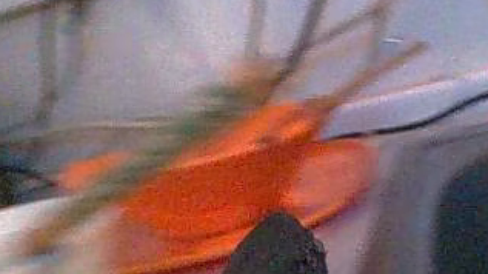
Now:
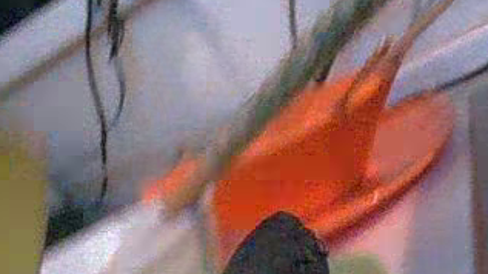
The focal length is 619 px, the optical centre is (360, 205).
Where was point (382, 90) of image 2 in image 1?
[314, 129]
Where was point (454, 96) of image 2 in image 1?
[384, 144]
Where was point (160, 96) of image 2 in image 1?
[111, 75]
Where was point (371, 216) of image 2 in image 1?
hidden
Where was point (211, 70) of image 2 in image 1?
[166, 62]
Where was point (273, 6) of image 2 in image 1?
[238, 18]
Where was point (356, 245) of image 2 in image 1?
hidden
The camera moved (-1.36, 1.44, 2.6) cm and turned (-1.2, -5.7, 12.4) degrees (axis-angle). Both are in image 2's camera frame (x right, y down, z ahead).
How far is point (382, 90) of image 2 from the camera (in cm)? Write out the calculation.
Match in image 1: (314, 129)
Lens distortion: small
Corrected for the turn = (314, 129) rotated by (1.2, 5.7, -12.4) degrees = (359, 121)
Parallax in y = 121 - 90 = 31 px
Pixels from centre = 121 - 205 = -84 px
Depth = (focal length * move down - pixels from centre * move ahead) / parallax = (619 * 1.44 - (-84) * 2.6) / 31 = (891.36 - (-218.4)) / 31 = 1109.76 / 31 = 35.8 cm
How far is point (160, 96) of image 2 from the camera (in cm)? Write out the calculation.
Match in image 1: (111, 75)
Lens distortion: small
Corrected for the turn = (111, 75) rotated by (1.2, 5.7, -12.4) degrees = (156, 115)
Parallax in y = 115 - 96 = 19 px
Pixels from centre = 115 - 205 = -90 px
Depth = (focal length * move down - pixels from centre * move ahead) / parallax = (619 * 1.44 - (-90) * 2.6) / 19 = (891.36 - (-234)) / 19 = 1125.36 / 19 = 59.2 cm
